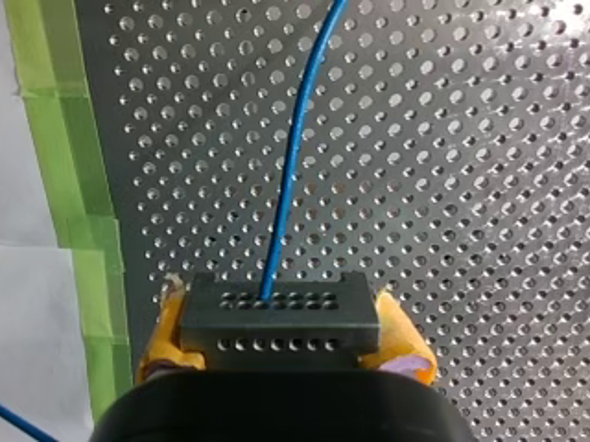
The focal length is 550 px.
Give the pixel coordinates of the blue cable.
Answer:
(290, 157)

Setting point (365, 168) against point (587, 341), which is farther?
point (587, 341)

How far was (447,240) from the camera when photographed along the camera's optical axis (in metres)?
0.419

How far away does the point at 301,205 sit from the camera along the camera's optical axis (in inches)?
16.34

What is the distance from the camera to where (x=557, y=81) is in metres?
0.376

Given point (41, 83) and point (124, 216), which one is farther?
point (124, 216)

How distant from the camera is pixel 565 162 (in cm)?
39.5

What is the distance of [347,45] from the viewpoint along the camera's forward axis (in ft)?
1.227

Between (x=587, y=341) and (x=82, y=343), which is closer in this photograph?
(x=587, y=341)

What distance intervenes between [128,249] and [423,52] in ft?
0.858

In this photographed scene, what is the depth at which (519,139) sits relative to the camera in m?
0.391

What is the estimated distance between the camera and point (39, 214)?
42.9 centimetres

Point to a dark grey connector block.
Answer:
[281, 323]

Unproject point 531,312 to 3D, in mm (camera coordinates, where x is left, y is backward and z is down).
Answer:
(-182, -436, 71)

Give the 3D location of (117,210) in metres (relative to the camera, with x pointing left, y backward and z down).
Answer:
(0.138, -0.424, -0.008)

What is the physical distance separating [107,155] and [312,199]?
0.511 ft

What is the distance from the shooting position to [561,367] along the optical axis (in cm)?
45.3

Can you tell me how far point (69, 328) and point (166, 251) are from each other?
120 millimetres

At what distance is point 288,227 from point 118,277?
0.479 feet
